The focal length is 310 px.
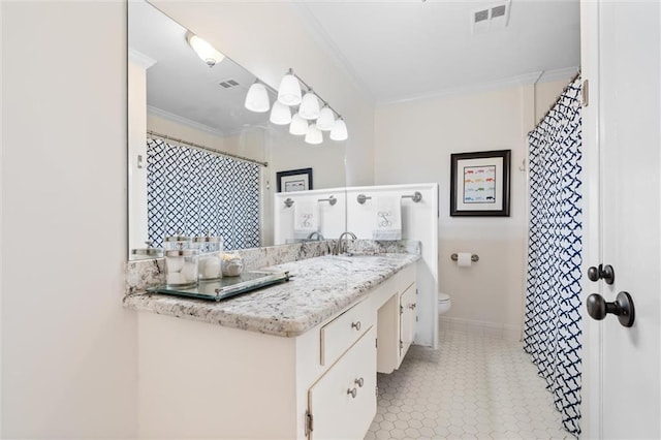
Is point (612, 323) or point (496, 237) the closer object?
point (612, 323)

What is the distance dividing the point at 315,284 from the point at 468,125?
2549mm

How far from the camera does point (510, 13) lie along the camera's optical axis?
198cm

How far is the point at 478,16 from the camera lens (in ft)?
6.57

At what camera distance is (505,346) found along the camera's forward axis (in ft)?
8.53

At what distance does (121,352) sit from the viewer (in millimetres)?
938

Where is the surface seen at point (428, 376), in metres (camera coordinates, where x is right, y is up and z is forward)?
(0.66, -1.05, 2.09)

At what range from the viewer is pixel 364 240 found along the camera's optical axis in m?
2.42

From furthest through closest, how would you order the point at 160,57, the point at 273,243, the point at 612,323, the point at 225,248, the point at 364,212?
the point at 364,212
the point at 273,243
the point at 225,248
the point at 160,57
the point at 612,323

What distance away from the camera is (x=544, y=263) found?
207cm

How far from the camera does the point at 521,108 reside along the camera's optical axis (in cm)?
279

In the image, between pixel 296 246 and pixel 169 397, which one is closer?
pixel 169 397

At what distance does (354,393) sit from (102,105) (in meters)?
1.20

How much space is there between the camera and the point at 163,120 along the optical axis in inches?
43.9

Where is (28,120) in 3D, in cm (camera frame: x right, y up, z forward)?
(-73, 24, 75)

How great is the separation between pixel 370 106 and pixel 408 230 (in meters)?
1.53

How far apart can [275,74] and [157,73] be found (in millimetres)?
771

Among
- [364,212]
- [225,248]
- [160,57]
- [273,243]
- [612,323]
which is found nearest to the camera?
[612,323]

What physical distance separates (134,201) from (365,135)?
2447 millimetres

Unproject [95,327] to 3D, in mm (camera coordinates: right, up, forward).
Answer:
(-663, -305, 878)

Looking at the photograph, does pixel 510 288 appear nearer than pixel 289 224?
No

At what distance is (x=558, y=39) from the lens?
7.30 ft

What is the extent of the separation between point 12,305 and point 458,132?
3.18m
